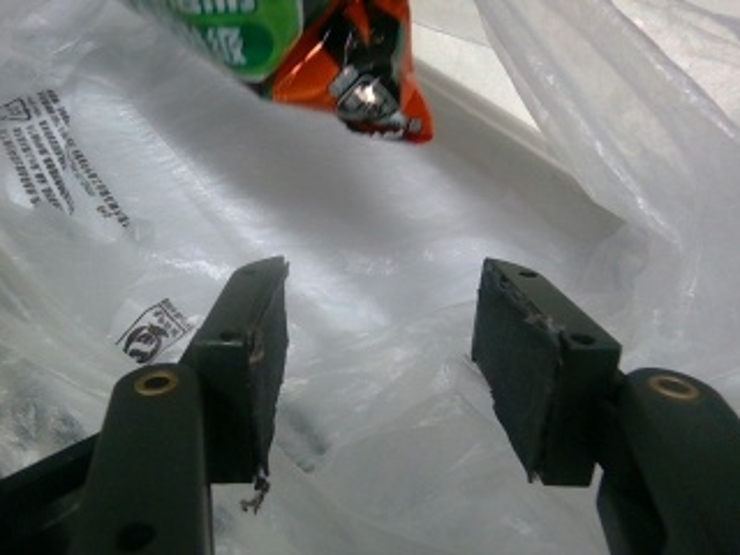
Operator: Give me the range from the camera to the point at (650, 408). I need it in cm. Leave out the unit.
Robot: 6.8
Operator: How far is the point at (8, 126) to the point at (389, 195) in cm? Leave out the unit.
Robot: 16.5
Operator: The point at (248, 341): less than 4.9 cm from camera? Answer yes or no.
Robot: no
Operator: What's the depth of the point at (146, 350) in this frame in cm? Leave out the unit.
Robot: 15.0
